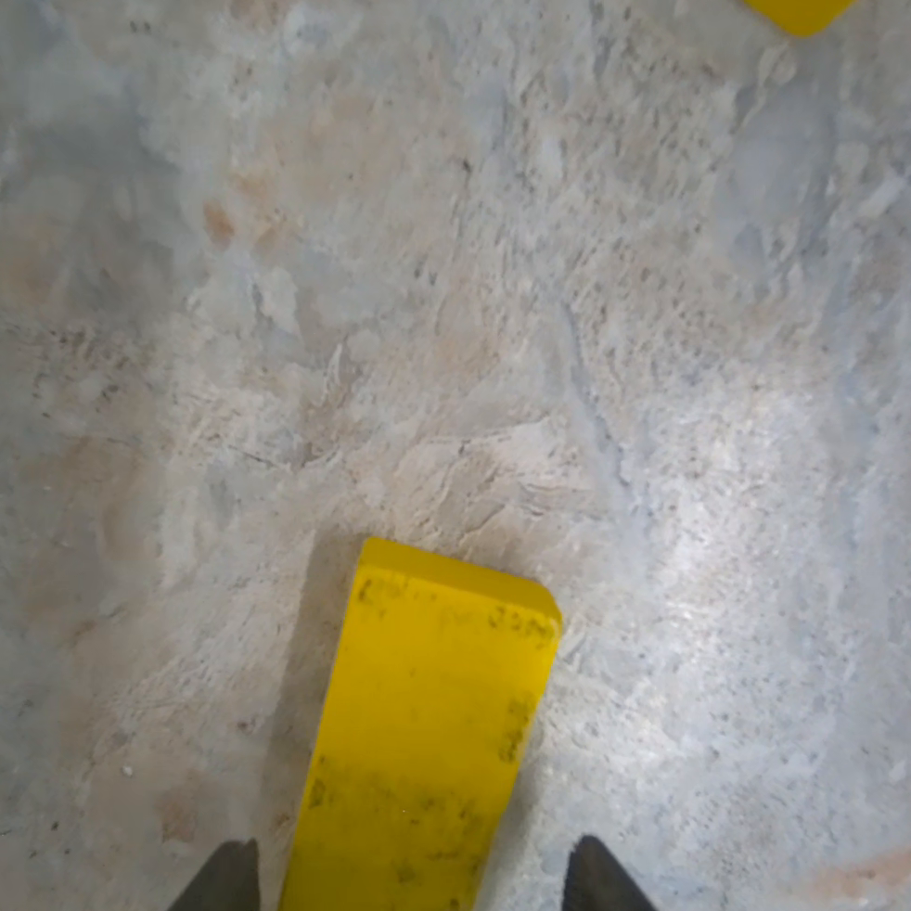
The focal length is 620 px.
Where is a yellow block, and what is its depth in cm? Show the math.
Position in the image: (449, 631)
Edges: (305, 784), (495, 830)
Size in the image = sqrt((495 - 305)**2 + (830 - 784)**2) = 195 px
True size ~ 2.8 cm
Distance = focal length * true size / size in the image = 620 * 2.8 / 195 = 8.9 cm
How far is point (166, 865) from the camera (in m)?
0.109
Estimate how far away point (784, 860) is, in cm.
10.7
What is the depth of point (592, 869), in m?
0.085
